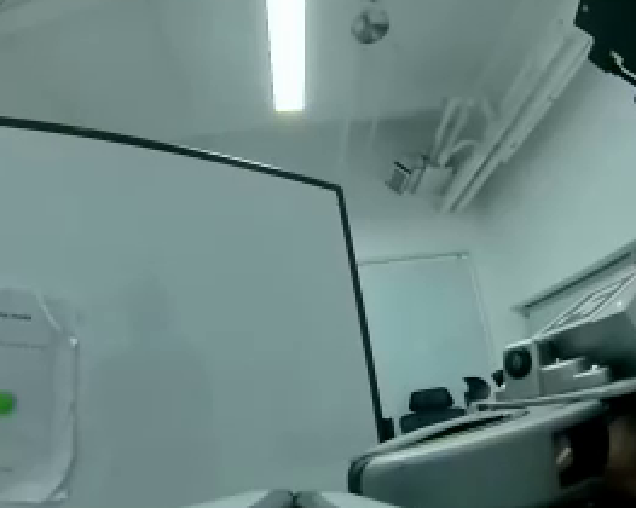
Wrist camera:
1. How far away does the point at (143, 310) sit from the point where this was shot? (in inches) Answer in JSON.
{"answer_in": 20}
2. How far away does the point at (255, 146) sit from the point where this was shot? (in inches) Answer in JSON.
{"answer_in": 126}
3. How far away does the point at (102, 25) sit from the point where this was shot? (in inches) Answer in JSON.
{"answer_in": 80}
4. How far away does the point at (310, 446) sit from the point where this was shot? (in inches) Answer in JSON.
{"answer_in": 22}
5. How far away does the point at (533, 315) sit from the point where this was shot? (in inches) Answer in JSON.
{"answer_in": 115}
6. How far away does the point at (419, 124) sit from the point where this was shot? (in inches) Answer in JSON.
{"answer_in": 123}
